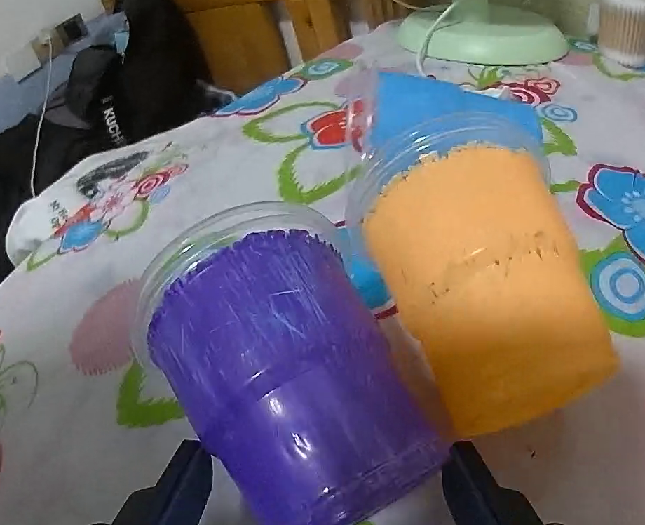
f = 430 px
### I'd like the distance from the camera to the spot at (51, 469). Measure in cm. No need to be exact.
15 cm

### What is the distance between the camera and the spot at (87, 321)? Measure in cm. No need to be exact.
21 cm

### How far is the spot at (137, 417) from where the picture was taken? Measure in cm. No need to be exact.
16 cm

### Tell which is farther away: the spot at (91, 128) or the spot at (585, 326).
The spot at (91, 128)

